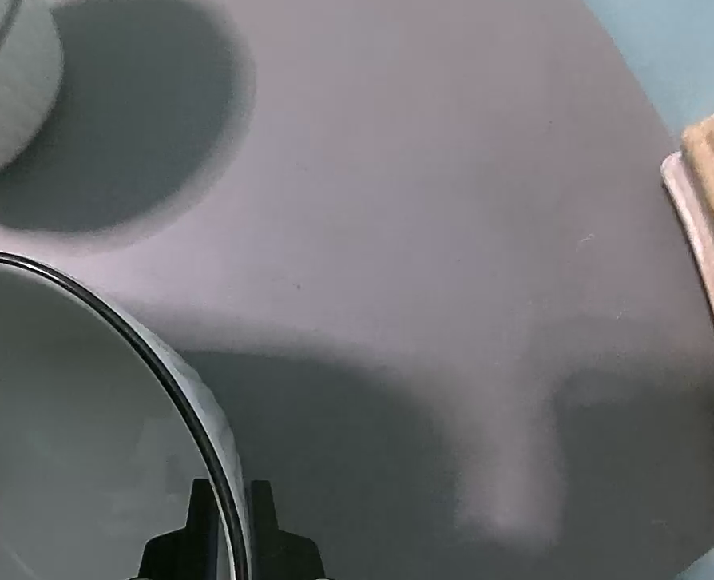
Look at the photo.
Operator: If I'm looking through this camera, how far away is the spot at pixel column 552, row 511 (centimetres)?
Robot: 18.6 cm, roughly.
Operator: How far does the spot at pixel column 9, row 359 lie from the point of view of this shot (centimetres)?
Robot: It's roughly 12.2 cm from the lens.
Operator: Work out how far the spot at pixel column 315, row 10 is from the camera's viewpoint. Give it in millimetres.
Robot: Looks like 201 mm.
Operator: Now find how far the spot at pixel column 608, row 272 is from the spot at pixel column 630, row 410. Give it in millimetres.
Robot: I'd say 59 mm.
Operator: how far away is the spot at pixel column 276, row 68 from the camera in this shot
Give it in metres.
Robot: Looks like 0.196 m.
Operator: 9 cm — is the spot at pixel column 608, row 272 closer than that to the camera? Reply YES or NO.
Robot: NO
